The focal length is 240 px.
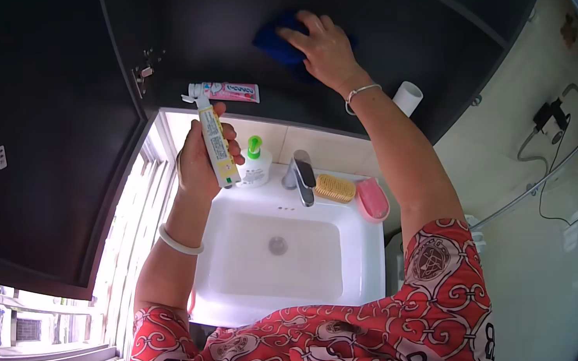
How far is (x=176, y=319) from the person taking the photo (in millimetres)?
277

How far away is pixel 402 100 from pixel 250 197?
0.474 metres

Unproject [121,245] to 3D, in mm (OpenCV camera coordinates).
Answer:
(-485, 197, 563)

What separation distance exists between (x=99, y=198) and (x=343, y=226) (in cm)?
66.4

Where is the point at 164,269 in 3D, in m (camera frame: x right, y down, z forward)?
(-0.169, 0.127, 0.285)

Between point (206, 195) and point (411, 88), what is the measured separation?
1.385 feet

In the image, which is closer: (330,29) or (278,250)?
(330,29)

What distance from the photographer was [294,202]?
2.350 feet

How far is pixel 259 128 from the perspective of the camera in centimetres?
62.4

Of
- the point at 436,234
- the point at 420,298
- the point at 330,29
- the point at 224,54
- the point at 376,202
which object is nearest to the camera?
the point at 420,298

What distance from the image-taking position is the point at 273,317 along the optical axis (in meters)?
0.470

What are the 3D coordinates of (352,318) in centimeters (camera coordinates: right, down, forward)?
(8.6, 17.6, 26.6)

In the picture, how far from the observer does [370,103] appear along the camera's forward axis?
1.041 feet

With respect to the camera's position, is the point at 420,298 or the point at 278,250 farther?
the point at 278,250

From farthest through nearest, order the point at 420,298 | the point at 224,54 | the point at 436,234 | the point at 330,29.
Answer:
1. the point at 224,54
2. the point at 330,29
3. the point at 436,234
4. the point at 420,298

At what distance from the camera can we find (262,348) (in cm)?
25.4

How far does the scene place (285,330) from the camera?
304mm

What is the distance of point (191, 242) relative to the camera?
32.8 centimetres

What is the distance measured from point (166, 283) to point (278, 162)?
503mm

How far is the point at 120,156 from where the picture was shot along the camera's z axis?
0.318 m

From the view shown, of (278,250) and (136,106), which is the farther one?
(278,250)

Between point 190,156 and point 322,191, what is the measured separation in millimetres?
447

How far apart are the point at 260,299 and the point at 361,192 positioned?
41.8cm
